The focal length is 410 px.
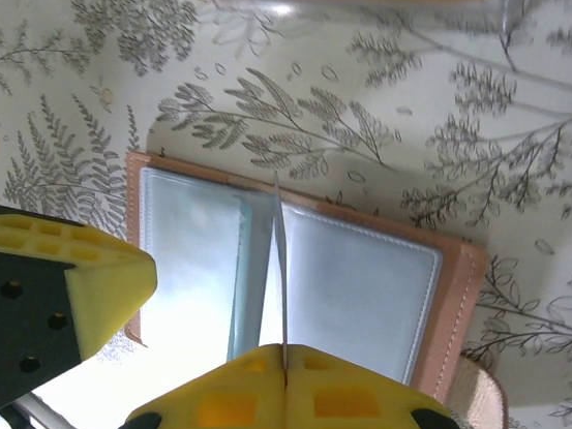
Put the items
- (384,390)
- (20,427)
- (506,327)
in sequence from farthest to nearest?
1. (20,427)
2. (506,327)
3. (384,390)

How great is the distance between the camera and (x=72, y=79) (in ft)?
0.683

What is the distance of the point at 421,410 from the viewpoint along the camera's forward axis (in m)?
0.062

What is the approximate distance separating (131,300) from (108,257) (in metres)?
0.019

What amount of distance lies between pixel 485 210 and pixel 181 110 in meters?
0.127

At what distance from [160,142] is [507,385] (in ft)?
0.550

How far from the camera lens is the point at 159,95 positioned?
0.181m

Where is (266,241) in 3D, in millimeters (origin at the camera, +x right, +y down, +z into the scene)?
(-8, 10, 157)

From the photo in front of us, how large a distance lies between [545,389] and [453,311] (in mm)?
38

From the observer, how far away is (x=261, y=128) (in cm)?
15.8

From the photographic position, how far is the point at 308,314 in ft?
0.502

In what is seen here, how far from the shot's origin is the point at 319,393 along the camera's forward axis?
0.070m

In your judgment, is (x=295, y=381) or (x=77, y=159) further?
(x=77, y=159)

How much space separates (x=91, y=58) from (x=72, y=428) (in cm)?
26.6

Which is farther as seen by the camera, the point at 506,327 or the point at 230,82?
the point at 230,82

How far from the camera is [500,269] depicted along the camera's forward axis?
0.415 feet

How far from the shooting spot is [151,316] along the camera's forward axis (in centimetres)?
20.3

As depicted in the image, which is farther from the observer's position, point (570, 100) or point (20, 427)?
point (20, 427)

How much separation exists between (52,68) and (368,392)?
0.757 feet

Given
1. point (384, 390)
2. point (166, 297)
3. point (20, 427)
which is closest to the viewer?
point (384, 390)

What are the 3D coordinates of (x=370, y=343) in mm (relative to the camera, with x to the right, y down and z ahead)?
(30, 46, 143)

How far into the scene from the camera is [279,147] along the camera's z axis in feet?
0.511

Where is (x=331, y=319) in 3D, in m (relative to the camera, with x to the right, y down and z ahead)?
(0.017, 0.039, 0.149)
